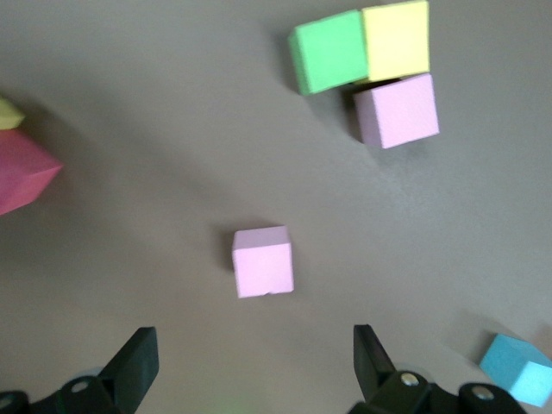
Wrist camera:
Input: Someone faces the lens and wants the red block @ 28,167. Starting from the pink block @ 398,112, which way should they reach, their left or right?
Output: Right.
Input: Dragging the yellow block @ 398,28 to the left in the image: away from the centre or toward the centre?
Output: Toward the centre.
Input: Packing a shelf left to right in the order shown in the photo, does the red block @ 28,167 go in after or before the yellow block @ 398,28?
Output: Before.
